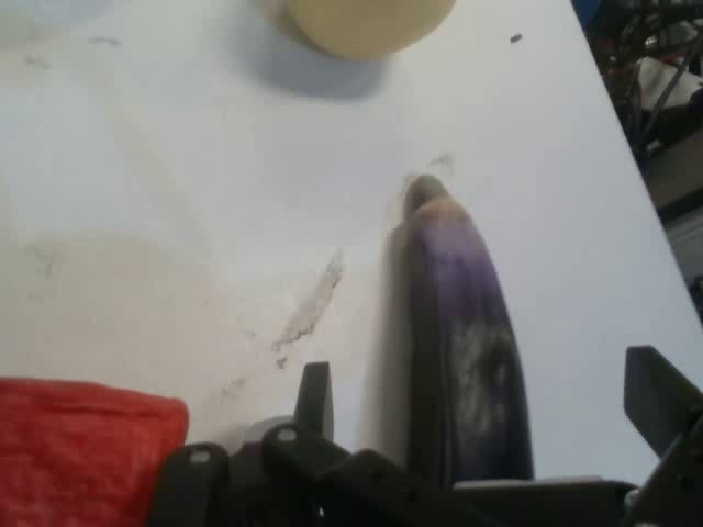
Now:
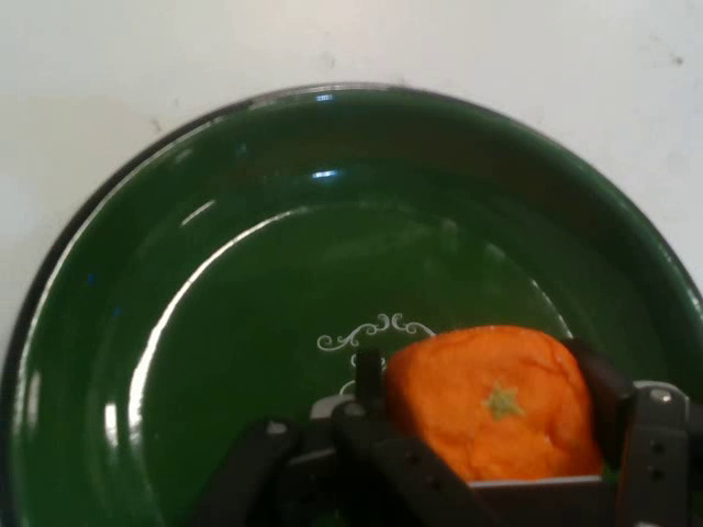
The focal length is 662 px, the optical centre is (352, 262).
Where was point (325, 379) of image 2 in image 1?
out of view
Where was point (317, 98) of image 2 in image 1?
out of view
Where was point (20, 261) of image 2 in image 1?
out of view
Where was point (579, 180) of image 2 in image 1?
out of view
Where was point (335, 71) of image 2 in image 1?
out of view
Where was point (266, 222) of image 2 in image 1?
out of view
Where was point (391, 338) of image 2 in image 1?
out of view
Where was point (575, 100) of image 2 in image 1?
out of view
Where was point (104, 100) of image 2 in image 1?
out of view
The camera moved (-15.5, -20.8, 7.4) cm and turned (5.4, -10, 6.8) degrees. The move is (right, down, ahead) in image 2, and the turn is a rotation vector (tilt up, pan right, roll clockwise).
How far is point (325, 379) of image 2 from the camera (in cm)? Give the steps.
Match in image 1: out of view, so can't triangulate
Depth by eye ≈ 22.7 cm
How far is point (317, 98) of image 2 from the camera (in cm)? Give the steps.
Match in image 1: out of view, so can't triangulate
Depth by eye ≈ 23.9 cm
